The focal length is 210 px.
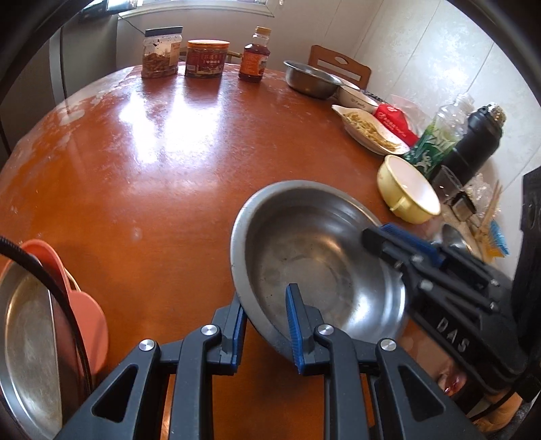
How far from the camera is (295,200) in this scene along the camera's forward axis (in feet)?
0.523

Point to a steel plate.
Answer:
[27, 338]

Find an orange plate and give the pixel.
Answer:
[91, 325]

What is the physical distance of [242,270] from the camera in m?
0.110

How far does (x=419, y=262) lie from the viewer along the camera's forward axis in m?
0.097

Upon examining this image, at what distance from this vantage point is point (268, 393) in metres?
0.116

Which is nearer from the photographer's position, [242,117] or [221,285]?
[221,285]

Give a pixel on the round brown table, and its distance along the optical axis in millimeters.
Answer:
(162, 176), 189 millimeters

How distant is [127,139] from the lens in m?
0.205

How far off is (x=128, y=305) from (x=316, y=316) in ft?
0.424

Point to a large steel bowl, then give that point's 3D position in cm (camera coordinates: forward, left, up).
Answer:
[314, 257], at (16.9, -3.9, -1.8)

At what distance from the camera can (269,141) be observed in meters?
0.267

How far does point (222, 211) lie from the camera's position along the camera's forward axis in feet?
0.608

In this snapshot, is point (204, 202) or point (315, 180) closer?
point (204, 202)

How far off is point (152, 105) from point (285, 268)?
34.1 centimetres

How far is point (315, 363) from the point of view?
0.069 m

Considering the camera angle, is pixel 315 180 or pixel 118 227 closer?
pixel 118 227

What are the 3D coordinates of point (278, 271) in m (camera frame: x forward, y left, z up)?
(0.153, -0.007, -0.026)

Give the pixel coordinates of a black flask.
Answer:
[473,149]

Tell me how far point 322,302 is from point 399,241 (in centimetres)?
7.4

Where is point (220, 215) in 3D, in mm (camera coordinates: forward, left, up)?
(183, 42, 19)

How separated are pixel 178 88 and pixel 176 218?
0.334 m
